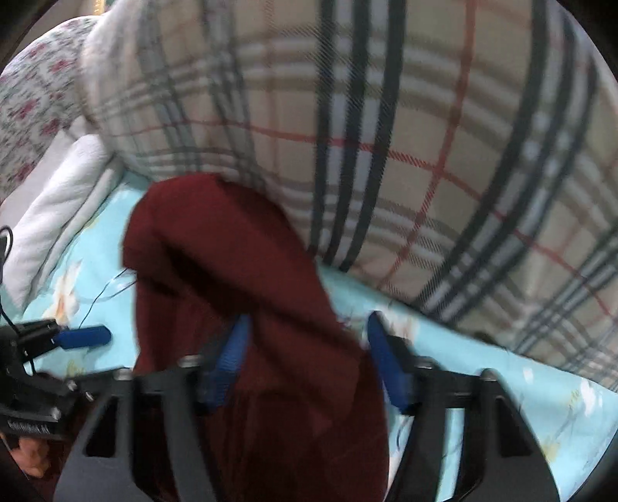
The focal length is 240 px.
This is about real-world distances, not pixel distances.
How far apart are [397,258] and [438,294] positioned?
0.034m

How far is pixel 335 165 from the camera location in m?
0.109

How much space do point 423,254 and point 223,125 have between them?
143 mm

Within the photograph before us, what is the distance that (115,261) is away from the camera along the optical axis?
19.0cm

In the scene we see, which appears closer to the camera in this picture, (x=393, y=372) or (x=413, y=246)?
(x=393, y=372)

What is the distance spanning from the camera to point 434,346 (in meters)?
0.119

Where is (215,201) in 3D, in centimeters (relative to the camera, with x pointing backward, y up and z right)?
(-12.1, 3.0, -5.0)

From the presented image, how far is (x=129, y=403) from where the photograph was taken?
47 millimetres

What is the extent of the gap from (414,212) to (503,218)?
0.143ft

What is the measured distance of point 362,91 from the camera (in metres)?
0.076

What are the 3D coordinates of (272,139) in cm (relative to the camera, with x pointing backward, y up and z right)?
(-11.8, 6.3, -1.9)

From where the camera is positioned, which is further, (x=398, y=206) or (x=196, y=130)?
(x=196, y=130)

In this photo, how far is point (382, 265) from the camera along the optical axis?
0.134m

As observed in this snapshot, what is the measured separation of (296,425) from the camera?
0.099 meters

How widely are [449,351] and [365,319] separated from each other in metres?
0.057

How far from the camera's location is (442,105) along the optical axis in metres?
0.064

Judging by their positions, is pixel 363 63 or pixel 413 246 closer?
pixel 363 63
